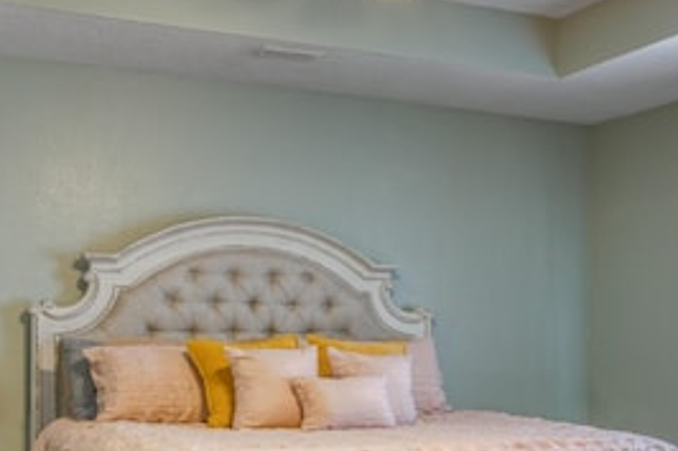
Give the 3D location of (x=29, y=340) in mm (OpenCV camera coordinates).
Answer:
(-1277, 478, 4250)

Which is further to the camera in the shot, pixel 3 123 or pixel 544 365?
pixel 544 365

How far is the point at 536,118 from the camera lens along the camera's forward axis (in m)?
5.40

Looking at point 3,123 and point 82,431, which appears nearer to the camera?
point 82,431

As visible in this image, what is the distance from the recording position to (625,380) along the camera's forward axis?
17.0 ft

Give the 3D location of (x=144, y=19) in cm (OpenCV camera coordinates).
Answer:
(-70, -74, 384)

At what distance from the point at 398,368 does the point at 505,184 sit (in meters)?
1.55

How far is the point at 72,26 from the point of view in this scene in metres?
3.91

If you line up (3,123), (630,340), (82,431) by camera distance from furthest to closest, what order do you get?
(630,340), (3,123), (82,431)

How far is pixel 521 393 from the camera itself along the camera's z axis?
17.2 ft

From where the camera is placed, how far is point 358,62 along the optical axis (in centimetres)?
435

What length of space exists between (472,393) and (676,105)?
5.68 feet

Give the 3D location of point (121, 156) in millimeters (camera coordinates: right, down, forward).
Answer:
(-933, -287, 4501)

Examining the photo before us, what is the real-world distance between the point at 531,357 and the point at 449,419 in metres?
1.23

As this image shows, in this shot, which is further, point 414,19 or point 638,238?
point 638,238

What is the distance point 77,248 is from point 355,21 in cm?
149

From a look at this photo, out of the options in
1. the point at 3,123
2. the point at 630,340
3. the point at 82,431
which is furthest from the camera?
the point at 630,340

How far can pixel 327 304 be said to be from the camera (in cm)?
469

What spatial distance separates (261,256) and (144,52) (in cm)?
100

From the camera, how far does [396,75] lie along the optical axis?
454cm

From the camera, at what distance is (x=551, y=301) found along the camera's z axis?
537cm

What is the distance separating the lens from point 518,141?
17.6 feet

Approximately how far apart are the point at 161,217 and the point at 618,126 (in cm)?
244
